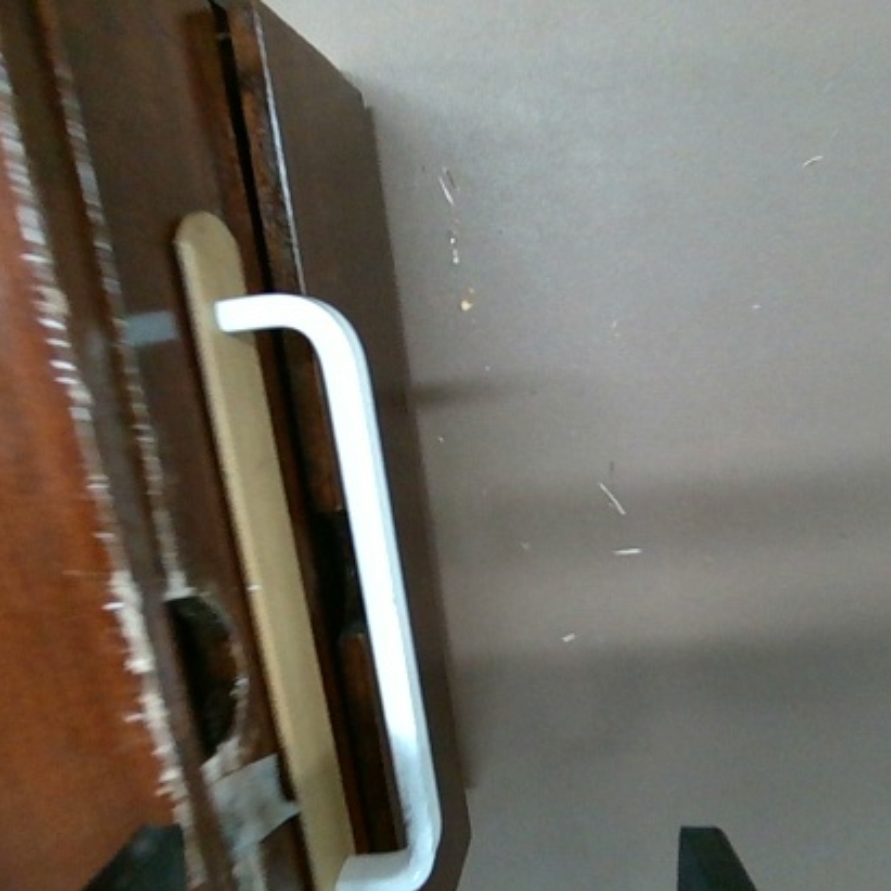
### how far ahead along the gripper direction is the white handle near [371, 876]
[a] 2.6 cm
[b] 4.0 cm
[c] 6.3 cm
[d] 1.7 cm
c

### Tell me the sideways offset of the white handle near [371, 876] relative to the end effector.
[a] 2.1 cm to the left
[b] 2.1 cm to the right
a

